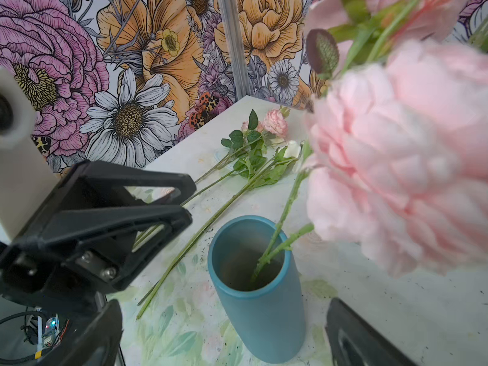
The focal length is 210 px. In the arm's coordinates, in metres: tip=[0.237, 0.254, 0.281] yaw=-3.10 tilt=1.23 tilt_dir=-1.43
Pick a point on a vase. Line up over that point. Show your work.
Vase: pixel (260, 303)
Spot straight below the gripper: below the picture
Error right in the picture ~ 0.011 m
Error up in the picture ~ 0.022 m
Picture right, in the arm's axes = (cos(yaw), sin(yaw)) = (cos(-3.10), sin(-3.10)) = (-0.999, -0.042)
Picture up, in the arm's axes = (-sin(yaw), cos(yaw)) = (0.042, -0.999)
Move = error right * picture right + error up * picture up = 0.011 * (-0.999, -0.042) + 0.022 * (0.042, -0.999) = (-0.010, -0.022) m
New position = tip + move = (0.237, 0.254) + (-0.010, -0.022) = (0.227, 0.232) m
Distance to move = sqrt((-0.010)**2 + (-0.022)**2) = 0.024 m
Already lined up (within 0.02 m)? 0.024 >= 0.02, so no
